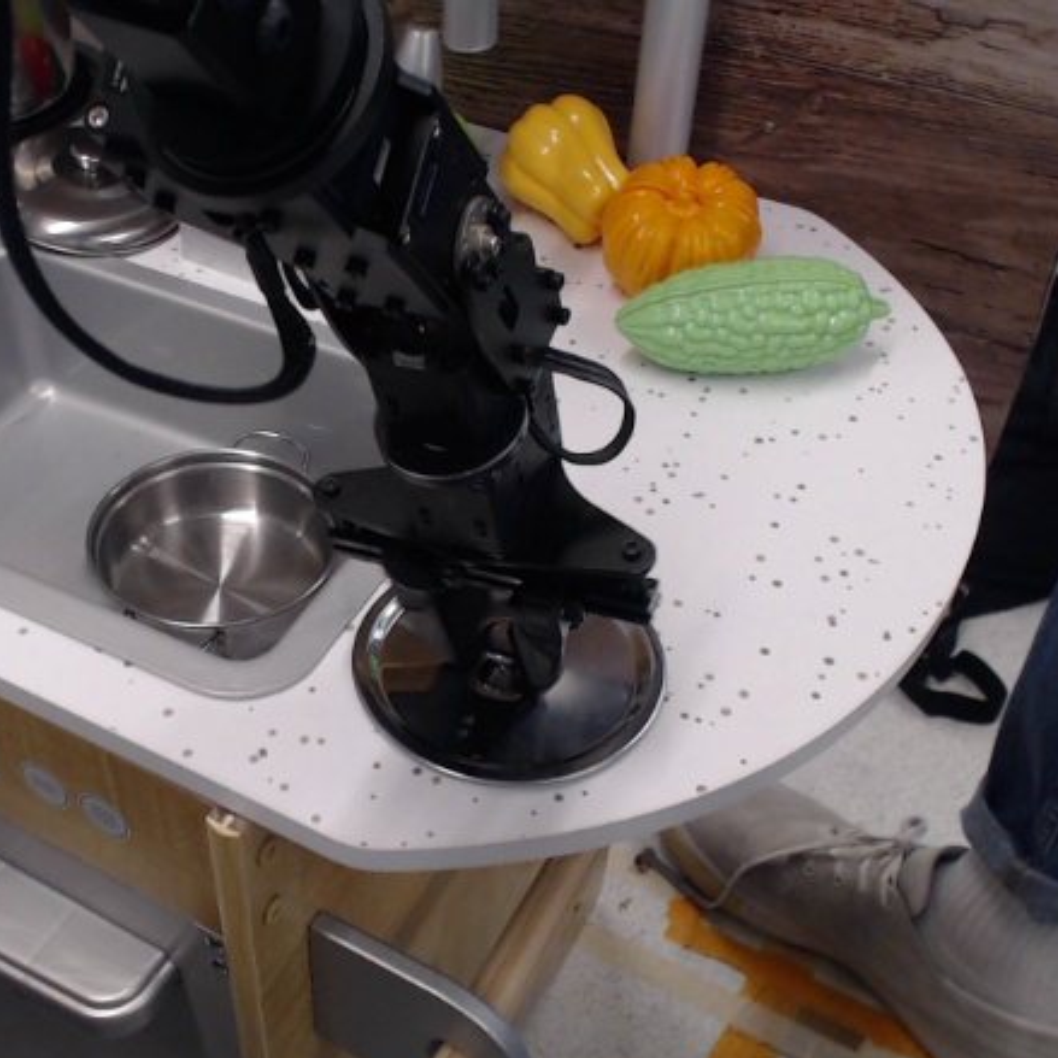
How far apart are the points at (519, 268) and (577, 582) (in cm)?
11.1
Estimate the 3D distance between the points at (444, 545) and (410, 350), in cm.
7.9
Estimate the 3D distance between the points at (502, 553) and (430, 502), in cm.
2.6
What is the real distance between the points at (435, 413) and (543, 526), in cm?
6.3
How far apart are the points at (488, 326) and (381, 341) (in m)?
0.033
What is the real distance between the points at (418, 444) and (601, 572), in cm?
6.5
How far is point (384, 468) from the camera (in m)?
0.434
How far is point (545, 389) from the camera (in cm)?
40.3
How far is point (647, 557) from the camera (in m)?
0.397
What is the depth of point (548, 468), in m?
0.422
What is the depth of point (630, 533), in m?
0.403
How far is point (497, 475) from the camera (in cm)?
38.2
